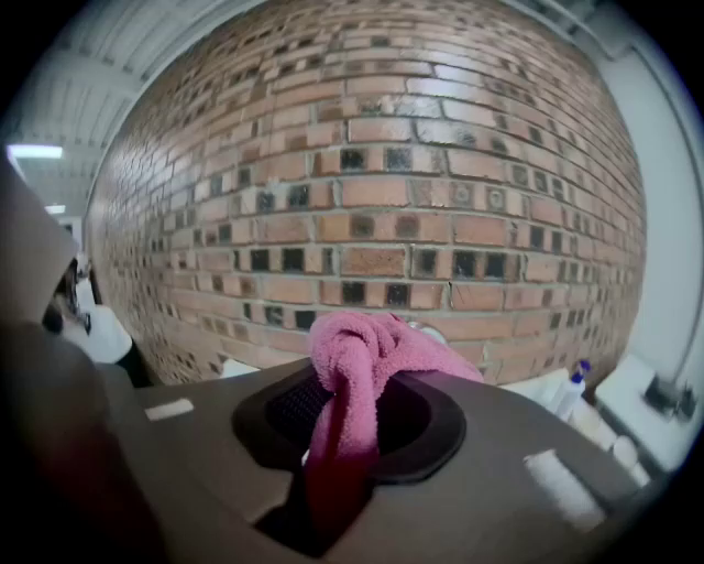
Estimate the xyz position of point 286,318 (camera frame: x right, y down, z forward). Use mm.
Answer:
(-137, 84, 327)

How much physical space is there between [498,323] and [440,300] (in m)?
0.147

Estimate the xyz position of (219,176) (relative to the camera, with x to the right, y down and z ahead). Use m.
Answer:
(-0.306, -0.234, 0.285)

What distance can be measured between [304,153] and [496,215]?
36.3 cm

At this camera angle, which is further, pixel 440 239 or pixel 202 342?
pixel 202 342

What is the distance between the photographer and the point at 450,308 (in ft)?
0.902

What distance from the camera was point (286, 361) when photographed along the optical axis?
35.2cm

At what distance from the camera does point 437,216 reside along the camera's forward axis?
0.814 feet

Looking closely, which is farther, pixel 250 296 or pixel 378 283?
pixel 250 296

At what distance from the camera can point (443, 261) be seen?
26.1cm

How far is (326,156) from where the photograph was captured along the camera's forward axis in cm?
25.3

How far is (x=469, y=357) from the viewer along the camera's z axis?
28.8 centimetres

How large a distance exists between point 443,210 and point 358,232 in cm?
14.9

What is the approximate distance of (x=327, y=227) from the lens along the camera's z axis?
0.278 m

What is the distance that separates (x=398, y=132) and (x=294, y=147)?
7.52 inches

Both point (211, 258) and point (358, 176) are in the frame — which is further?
point (211, 258)

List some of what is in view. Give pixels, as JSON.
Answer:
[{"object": "faucet", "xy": [426, 329]}, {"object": "cloth", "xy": [363, 354]}]

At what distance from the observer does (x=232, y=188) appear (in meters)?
0.287
